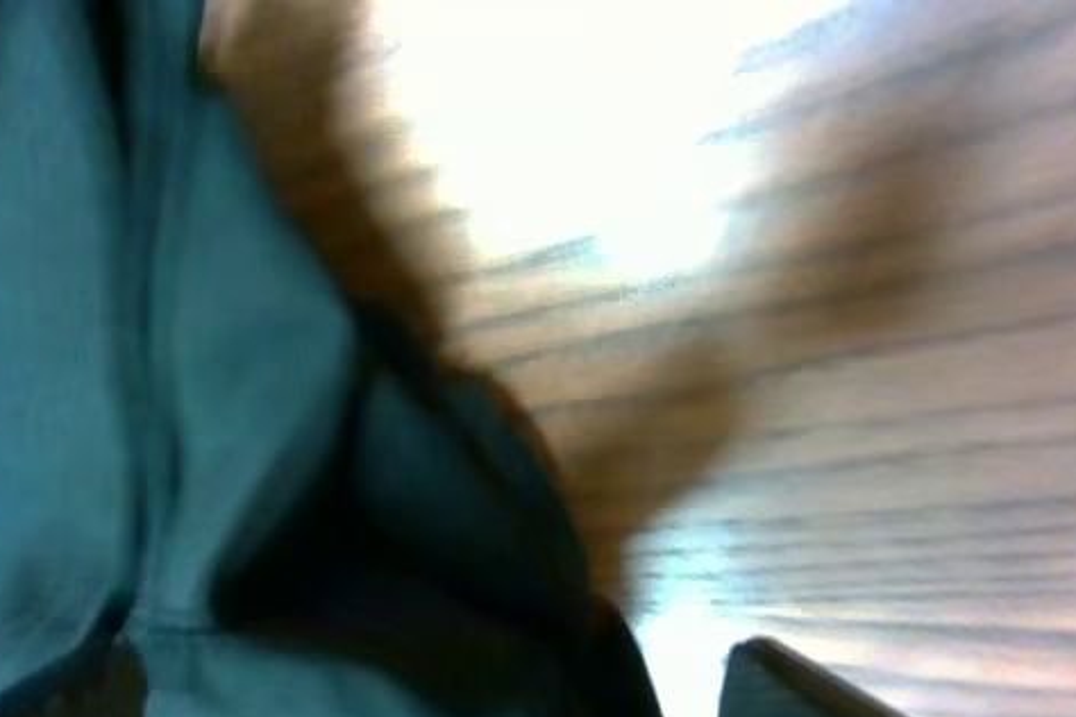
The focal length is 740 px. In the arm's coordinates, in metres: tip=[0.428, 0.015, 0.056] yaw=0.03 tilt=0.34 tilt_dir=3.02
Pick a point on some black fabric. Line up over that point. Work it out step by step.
Black fabric: at (78, 427)
Where the gripper would land: (527, 485)
Offset right in the picture ≈ -0.104 m
Offset up in the picture ≈ 0.000 m
Picture right, in the arm's axes = (cos(yaw), sin(yaw)) = (cos(0.03), sin(0.03)) = (1.000, 0.030)
Picture up, in the arm's axes = (-sin(yaw), cos(yaw)) = (-0.030, 1.000)
Move = offset right × picture right + offset up × picture up = -0.104 × (1.000, 0.030) + 0.000 × (-0.030, 1.000) = (-0.104, -0.003) m
New position = tip + move = (0.428, 0.015) + (-0.104, -0.003) = (0.324, 0.012) m
Length of the move = √((-0.104)² + (-0.003)²) = 0.104 m
Lined up to begin with (within 0.02 m)? 0.104 ≥ 0.02, so no
